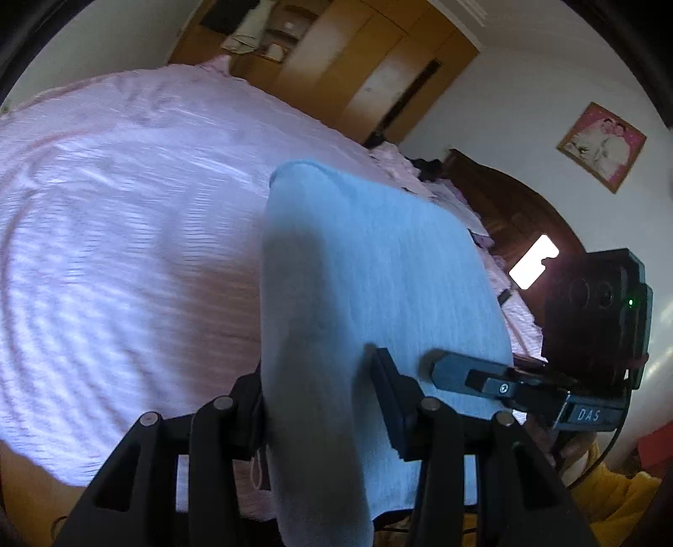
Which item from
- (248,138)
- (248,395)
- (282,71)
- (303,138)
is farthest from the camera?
(282,71)

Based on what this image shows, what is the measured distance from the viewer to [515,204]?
1.225 m

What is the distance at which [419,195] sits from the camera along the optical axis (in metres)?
1.245

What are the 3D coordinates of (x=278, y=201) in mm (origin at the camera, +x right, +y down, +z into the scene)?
(-26, -47, 135)

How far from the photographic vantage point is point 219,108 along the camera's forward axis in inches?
19.75

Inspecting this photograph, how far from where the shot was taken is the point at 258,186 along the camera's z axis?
35.2 cm

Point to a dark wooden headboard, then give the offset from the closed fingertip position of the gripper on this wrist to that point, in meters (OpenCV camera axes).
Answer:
(517, 211), offset (1.169, -0.498, 1.074)

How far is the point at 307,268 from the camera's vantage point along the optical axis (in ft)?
0.377

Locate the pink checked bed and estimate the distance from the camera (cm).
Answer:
[118, 236], 16.6 cm

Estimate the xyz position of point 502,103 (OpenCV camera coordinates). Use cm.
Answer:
(155.3, -161.2, 142.3)

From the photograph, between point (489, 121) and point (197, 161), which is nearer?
point (197, 161)

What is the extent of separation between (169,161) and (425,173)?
5.897 feet

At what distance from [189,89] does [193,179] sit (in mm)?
550

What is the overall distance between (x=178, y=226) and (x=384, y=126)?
2709 millimetres

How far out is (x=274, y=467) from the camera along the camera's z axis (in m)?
0.076

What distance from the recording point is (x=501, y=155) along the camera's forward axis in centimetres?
148.1

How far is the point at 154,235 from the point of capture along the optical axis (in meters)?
0.190

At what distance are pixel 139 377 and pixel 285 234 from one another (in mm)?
128

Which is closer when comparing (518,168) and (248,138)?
(248,138)
